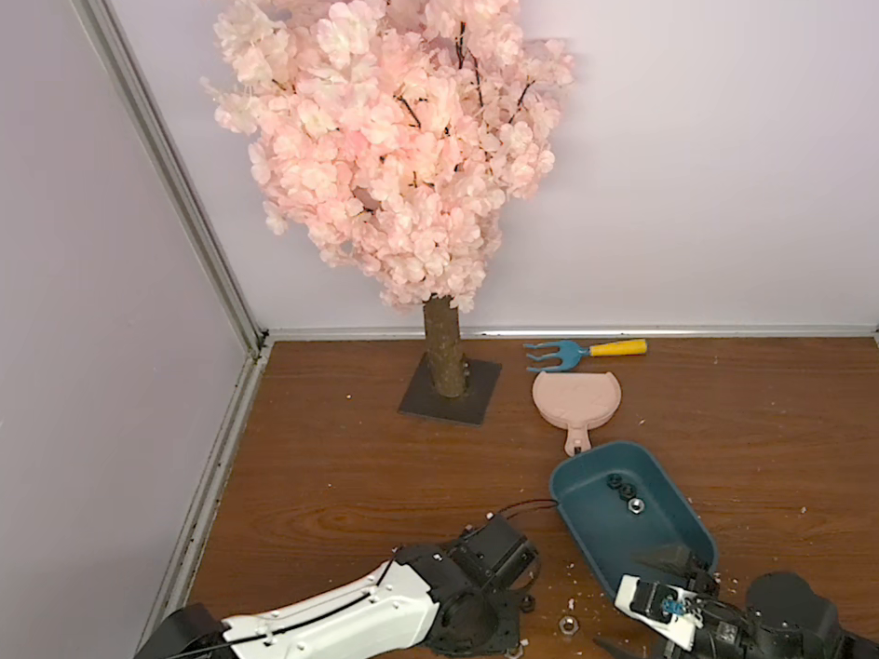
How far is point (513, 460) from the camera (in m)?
1.072
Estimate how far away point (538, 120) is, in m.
0.819
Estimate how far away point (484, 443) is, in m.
1.087
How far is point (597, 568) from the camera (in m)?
0.877
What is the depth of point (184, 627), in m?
0.459
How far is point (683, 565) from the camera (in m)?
0.684
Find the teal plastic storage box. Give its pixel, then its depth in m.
(610, 499), 1.013 m
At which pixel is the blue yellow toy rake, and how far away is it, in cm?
(569, 354), 120.4 cm
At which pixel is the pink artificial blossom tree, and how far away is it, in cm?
(391, 94), 65.5 cm
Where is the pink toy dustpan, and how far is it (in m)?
(579, 403), 1.128 m
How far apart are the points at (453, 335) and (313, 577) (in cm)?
40.8
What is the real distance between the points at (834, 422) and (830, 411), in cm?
3.0
